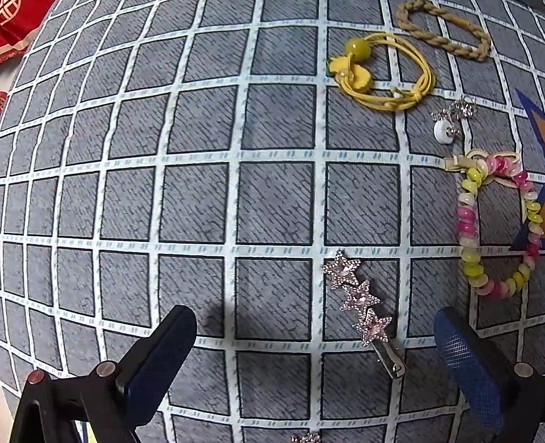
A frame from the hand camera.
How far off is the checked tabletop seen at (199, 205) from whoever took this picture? ~14.1 centimeters
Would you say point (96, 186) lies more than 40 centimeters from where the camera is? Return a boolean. false
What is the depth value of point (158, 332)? ~9.1 centimeters
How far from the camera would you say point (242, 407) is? ~12.8 centimeters
